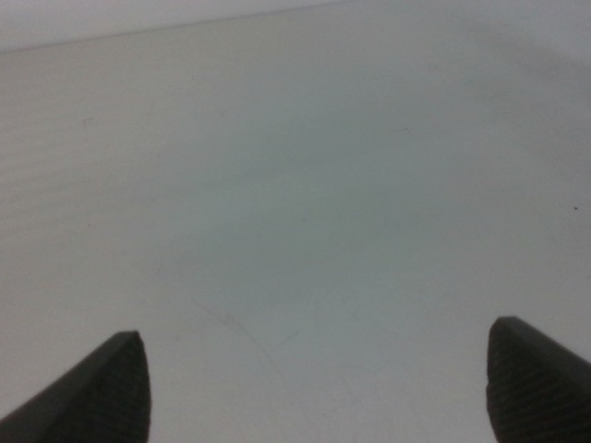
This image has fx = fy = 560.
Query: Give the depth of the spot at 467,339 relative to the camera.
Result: It's about 14.8 in away.
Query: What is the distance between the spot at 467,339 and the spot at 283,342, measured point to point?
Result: About 4.9 in.
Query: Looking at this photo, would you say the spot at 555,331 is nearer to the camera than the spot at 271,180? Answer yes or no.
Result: Yes
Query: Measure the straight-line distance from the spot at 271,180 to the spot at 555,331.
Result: About 9.6 in.
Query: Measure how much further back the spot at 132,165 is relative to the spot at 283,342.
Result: Around 4.0 in deeper.
